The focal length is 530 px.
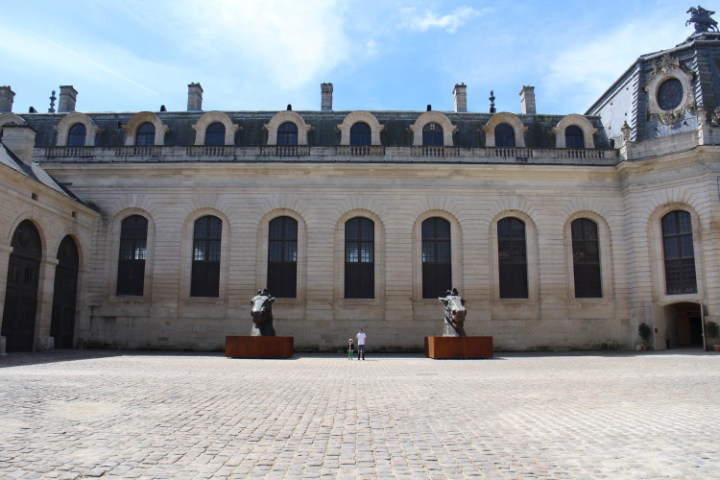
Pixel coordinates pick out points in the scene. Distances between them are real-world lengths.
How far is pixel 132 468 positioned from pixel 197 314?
23111 mm

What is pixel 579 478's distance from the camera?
5594mm

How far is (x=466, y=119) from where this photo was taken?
32250 mm

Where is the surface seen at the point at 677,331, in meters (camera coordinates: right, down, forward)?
(16.72, 4.83, 27.88)

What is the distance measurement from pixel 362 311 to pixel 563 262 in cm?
1114

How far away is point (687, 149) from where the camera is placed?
2659 cm

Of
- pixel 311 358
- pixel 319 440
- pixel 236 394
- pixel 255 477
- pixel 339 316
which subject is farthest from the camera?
pixel 339 316

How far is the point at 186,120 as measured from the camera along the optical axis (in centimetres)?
3247

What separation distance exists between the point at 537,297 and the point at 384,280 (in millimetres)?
8225

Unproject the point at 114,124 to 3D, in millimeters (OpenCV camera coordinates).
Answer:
(-15067, -7106, 32500)

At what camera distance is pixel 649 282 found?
27219 mm

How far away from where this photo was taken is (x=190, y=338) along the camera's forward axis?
27688 millimetres

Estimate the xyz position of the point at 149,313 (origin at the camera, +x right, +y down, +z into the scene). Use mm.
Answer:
(-11127, 3878, 27938)

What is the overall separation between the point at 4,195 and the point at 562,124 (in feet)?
93.6

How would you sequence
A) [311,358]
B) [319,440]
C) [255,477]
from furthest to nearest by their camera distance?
[311,358], [319,440], [255,477]

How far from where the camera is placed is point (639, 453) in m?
6.54

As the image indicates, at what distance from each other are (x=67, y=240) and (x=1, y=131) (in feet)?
29.8

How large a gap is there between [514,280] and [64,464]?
25.7 m

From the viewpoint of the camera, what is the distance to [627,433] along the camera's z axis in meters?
7.62

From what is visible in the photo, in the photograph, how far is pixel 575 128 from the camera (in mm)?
31672

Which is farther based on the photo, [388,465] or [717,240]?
[717,240]

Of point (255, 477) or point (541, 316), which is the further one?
point (541, 316)

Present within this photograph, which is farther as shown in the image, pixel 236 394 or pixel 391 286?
pixel 391 286
